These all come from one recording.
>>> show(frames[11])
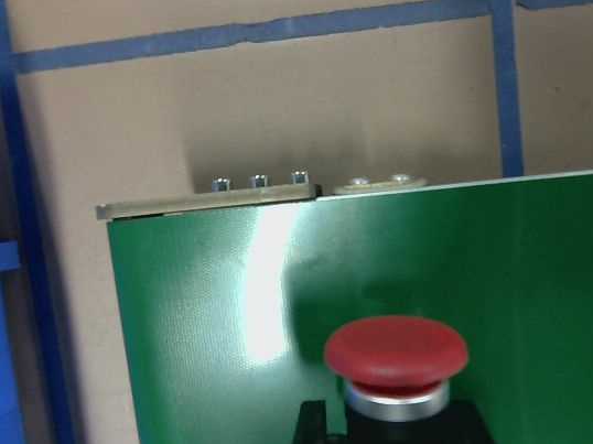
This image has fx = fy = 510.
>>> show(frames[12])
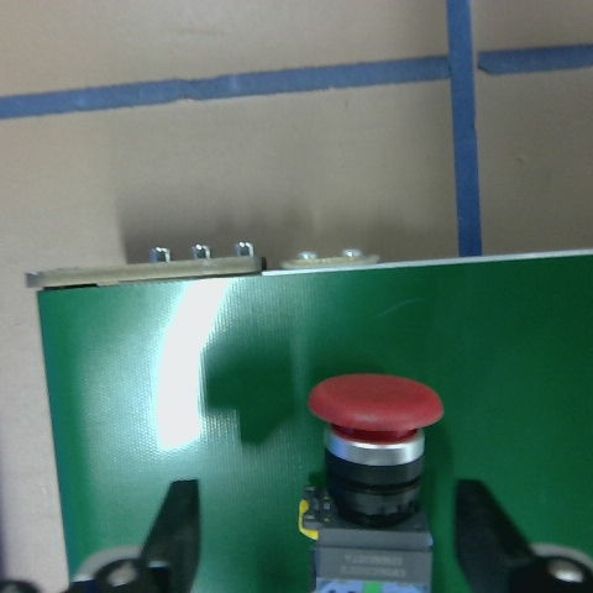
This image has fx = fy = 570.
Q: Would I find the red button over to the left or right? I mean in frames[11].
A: right
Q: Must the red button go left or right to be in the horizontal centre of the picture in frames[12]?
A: left
